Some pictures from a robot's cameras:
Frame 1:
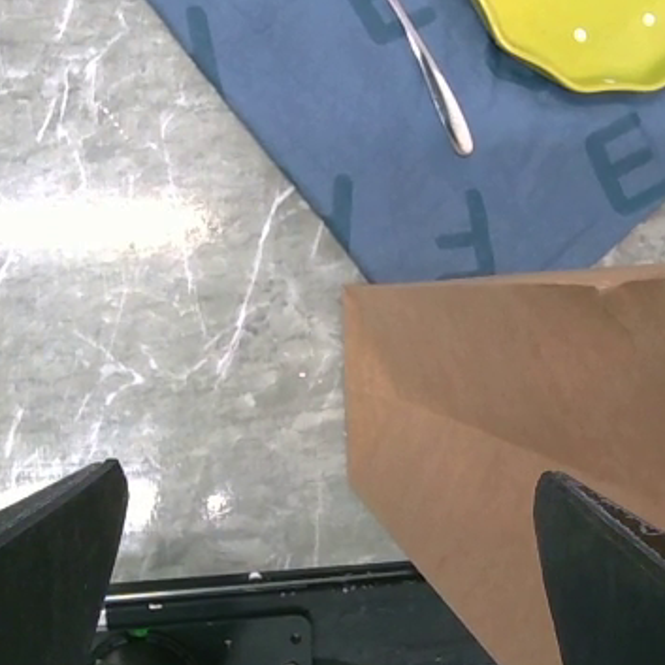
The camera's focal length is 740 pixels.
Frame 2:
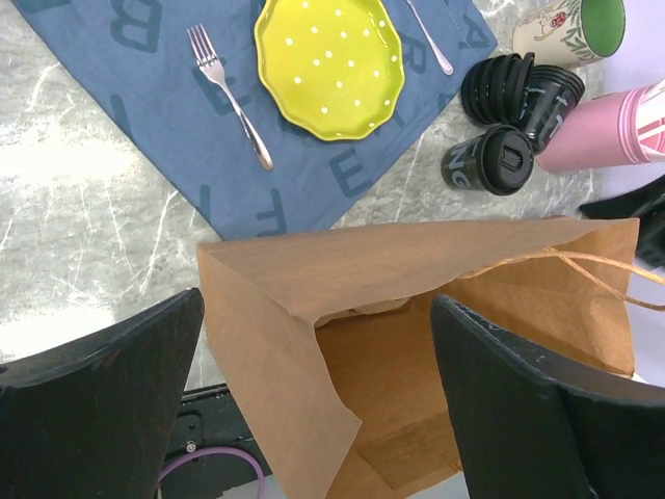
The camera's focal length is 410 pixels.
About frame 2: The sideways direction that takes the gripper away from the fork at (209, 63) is right.
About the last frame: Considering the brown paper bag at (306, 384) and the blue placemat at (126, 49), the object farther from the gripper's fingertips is the blue placemat.
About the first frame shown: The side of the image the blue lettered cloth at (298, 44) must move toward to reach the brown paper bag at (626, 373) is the right.
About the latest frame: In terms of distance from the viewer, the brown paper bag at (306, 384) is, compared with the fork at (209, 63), closer.
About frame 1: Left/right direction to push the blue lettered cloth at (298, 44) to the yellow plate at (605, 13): right.
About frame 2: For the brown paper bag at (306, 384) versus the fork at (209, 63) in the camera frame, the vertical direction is down.
